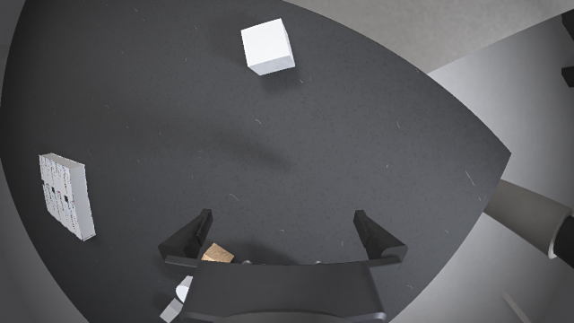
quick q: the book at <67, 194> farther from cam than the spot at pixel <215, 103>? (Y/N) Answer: Y
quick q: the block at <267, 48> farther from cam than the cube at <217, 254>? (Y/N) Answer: N
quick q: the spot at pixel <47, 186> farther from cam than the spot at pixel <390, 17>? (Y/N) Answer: N
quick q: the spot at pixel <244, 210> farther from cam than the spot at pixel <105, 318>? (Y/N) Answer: N
